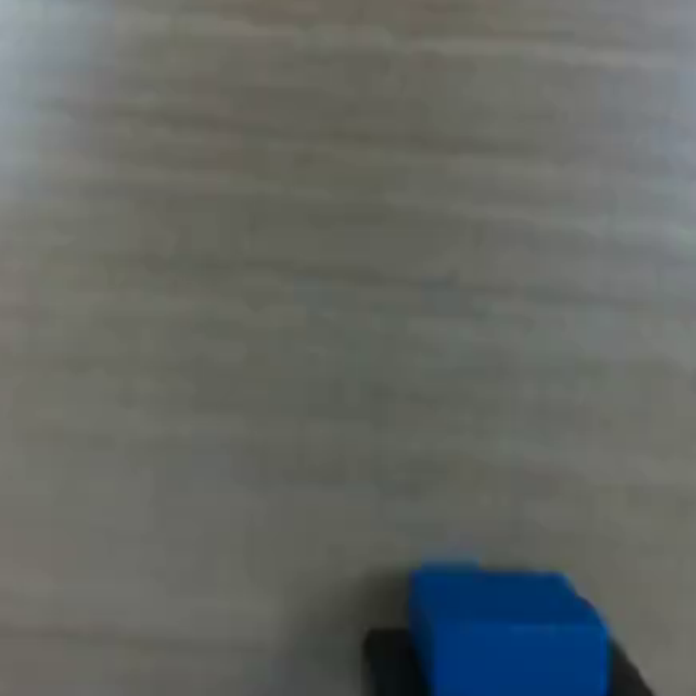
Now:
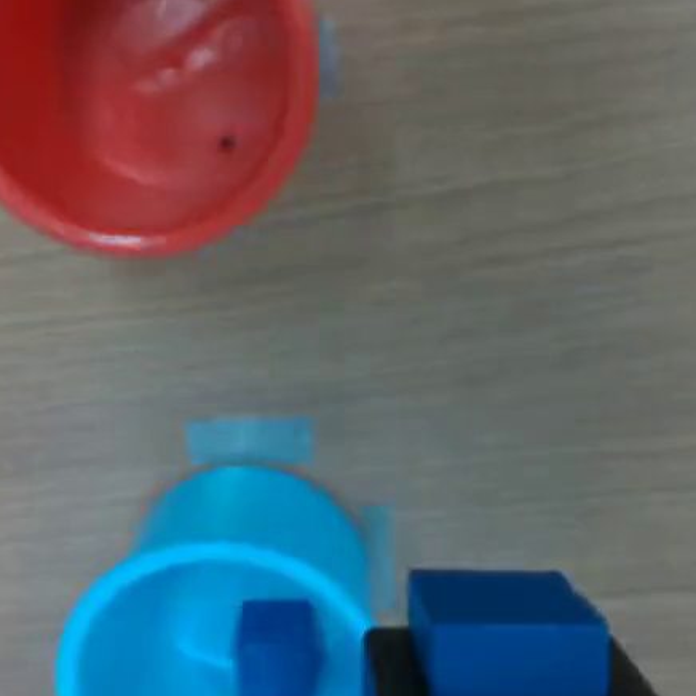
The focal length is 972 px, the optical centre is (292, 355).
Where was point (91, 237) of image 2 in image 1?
out of view
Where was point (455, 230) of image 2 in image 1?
out of view
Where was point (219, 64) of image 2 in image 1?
out of view
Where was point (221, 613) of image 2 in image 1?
out of view
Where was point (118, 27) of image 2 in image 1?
out of view
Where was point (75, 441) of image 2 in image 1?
out of view
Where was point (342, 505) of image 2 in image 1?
out of view
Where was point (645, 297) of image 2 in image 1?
out of view
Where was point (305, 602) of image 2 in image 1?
out of view
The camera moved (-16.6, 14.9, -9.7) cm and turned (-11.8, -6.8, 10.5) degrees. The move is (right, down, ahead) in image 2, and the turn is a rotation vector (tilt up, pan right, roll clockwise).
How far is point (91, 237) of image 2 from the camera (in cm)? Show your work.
Match in image 1: out of view, so can't triangulate
Depth by eye: about 24.7 cm
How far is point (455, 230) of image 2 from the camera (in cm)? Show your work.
Match in image 1: out of view, so can't triangulate
Depth by eye: about 31.3 cm
